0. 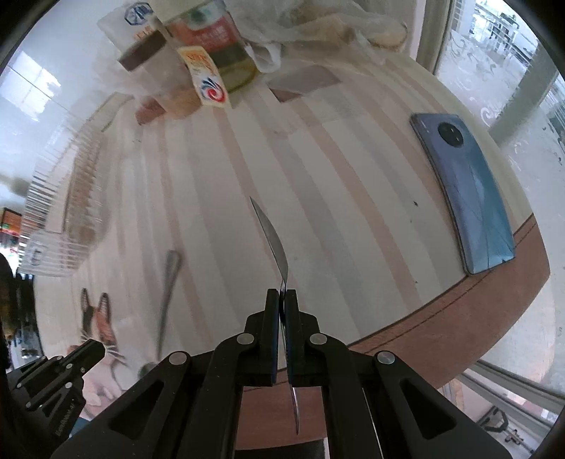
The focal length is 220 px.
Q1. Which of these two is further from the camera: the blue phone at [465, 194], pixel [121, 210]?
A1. pixel [121, 210]

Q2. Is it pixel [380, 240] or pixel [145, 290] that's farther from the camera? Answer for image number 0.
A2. pixel [145, 290]

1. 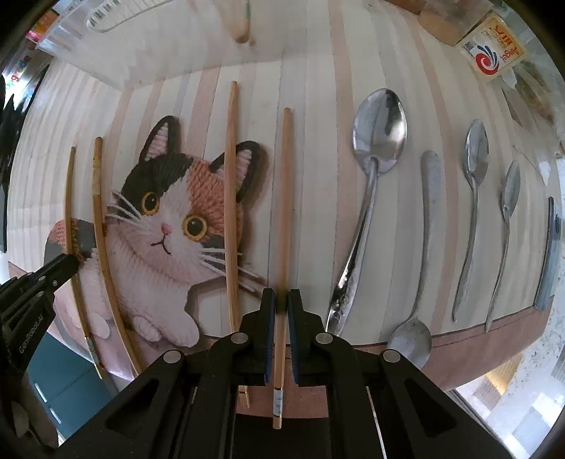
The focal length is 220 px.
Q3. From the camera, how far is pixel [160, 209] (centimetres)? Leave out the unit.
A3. 12

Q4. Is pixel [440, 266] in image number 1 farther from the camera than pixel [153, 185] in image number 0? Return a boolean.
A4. False

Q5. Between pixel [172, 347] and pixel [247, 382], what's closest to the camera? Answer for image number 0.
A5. pixel [247, 382]

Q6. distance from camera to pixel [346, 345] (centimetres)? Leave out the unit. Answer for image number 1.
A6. 7

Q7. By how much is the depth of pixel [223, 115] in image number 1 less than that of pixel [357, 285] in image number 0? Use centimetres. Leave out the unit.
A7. 4

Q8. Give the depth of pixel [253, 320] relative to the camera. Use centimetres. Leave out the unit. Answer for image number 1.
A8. 9

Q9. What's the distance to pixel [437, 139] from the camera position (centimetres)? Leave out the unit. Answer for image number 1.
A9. 11

